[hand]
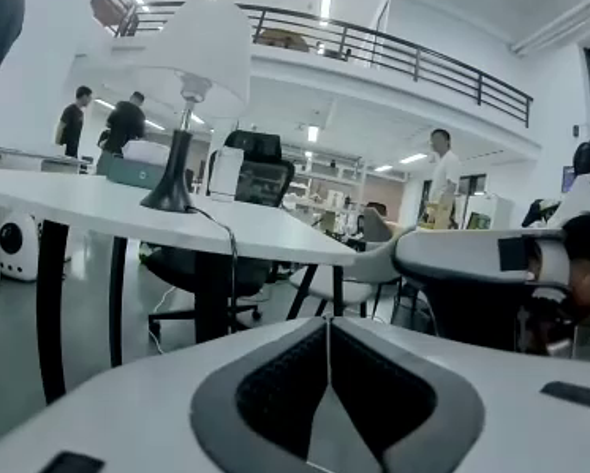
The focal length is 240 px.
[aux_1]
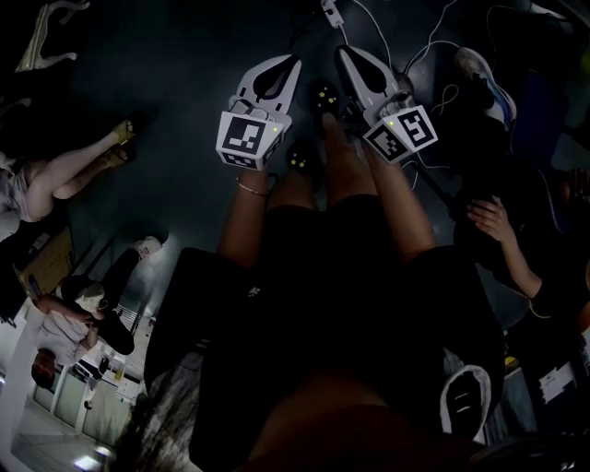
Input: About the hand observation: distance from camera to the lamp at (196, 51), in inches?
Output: Approx. 10.4 inches.
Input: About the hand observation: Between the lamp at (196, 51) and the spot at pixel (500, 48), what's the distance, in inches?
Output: Approx. 224.3 inches.
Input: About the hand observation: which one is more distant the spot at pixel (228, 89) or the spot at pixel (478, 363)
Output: The spot at pixel (228, 89).
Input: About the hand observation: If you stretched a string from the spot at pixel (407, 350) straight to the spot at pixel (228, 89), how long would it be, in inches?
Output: Approx. 14.3 inches.
